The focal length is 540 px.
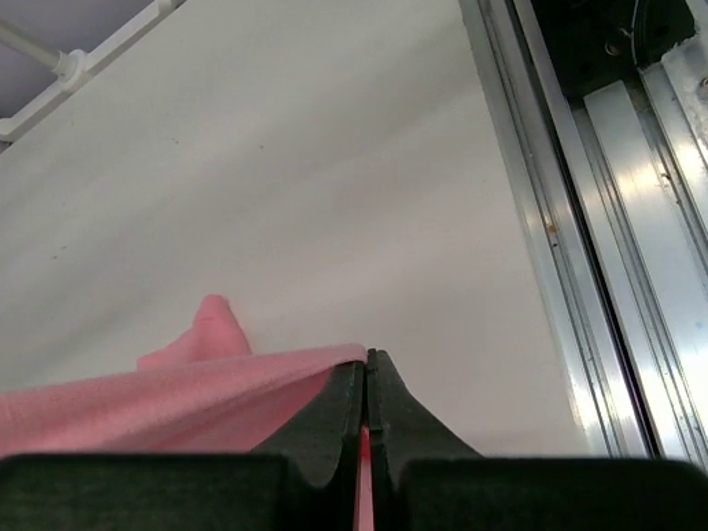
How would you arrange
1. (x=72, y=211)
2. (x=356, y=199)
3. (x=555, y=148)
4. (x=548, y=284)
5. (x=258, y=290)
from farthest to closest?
(x=72, y=211) > (x=258, y=290) > (x=356, y=199) > (x=555, y=148) > (x=548, y=284)

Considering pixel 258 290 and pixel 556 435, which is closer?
pixel 556 435

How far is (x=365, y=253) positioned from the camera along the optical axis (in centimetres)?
36.0

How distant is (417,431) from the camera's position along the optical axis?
85 millimetres

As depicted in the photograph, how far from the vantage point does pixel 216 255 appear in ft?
1.47

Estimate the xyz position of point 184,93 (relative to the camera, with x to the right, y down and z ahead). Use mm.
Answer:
(-168, -170, 547)

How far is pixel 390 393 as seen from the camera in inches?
4.17

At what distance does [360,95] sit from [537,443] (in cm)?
27.5

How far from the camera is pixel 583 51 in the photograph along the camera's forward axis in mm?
299

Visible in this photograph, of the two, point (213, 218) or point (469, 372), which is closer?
point (469, 372)

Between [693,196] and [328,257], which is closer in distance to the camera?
[693,196]

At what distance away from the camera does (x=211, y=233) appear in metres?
0.46

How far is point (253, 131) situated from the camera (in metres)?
0.47

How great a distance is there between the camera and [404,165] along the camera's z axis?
1.192 ft

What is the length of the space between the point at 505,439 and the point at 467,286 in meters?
0.09

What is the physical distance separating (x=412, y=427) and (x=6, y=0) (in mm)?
783

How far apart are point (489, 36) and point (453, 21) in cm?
3.3

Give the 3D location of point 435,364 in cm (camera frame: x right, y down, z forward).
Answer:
(4.8, 5.8, 30.8)

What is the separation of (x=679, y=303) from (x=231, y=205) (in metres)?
0.34

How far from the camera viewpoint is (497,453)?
0.27 m

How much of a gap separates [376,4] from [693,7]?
0.23 m

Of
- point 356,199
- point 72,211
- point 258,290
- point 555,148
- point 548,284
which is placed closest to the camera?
point 548,284

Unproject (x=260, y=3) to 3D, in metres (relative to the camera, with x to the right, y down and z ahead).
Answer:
(-0.087, -0.244, 0.515)
